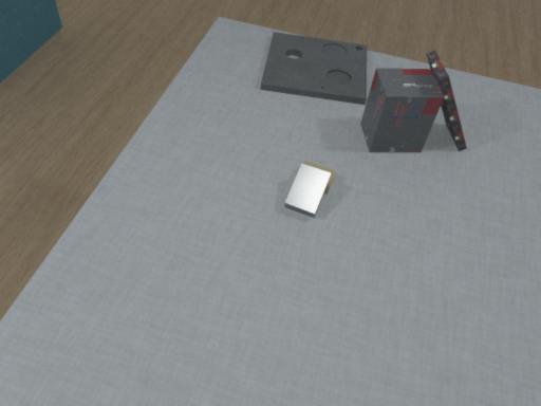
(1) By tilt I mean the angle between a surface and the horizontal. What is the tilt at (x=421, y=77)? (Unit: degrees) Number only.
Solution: 0
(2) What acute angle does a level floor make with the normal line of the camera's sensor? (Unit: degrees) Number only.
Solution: 49
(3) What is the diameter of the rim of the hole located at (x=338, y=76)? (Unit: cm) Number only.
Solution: 5.2
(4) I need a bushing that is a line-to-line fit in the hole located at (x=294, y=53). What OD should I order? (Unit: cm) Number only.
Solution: 3.6
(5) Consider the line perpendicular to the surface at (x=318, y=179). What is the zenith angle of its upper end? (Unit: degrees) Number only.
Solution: 21
